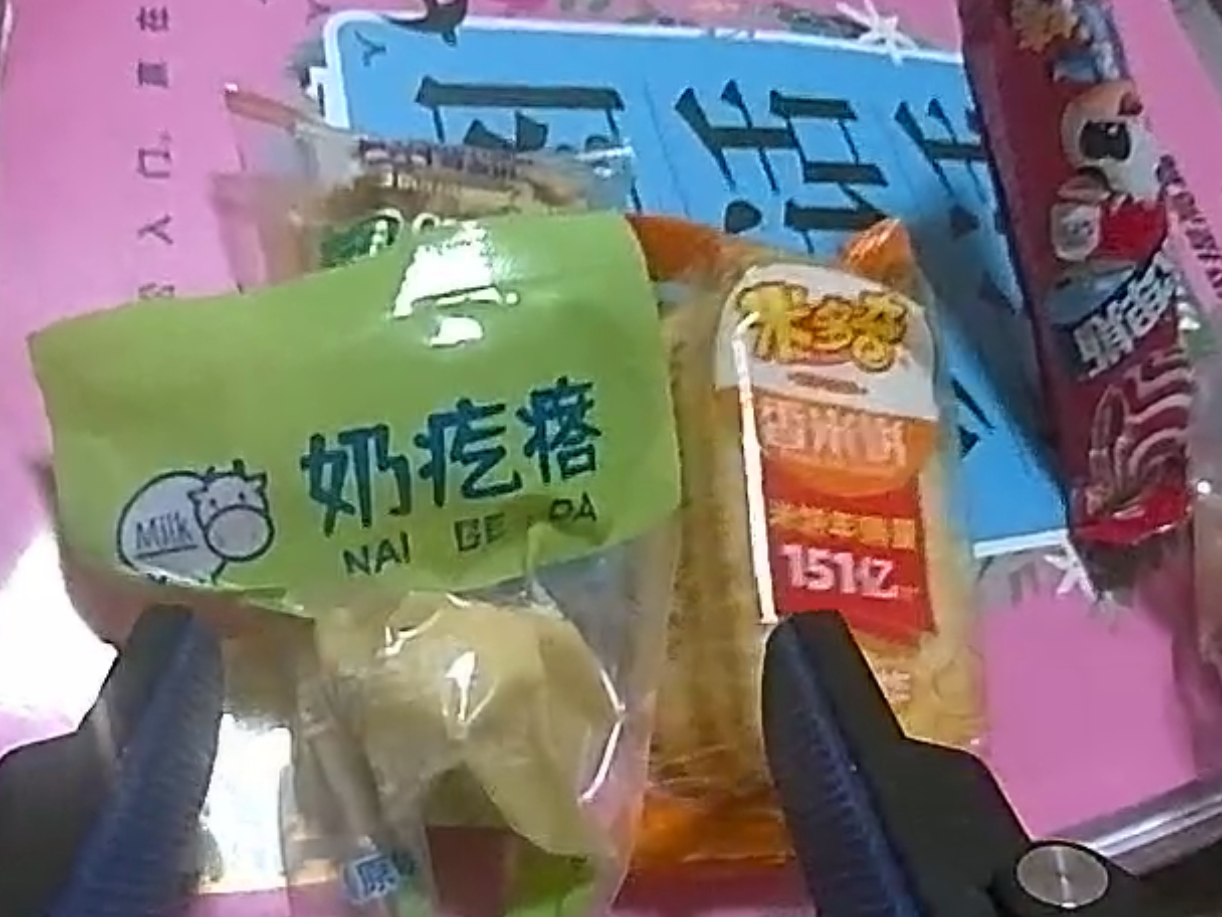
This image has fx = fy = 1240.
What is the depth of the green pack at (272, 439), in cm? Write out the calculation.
True size ~ 7.5 cm
Edges: (57, 477), (663, 373)
Apparent size = sqrt((663 - 57)**2 + (477 - 373)**2) = 615 px
Depth = focal length * true size / apparent size = 1240 * 7.5 / 615 = 15.1 cm
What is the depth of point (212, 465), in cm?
13.9
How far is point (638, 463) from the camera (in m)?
0.15
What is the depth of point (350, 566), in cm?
14.0
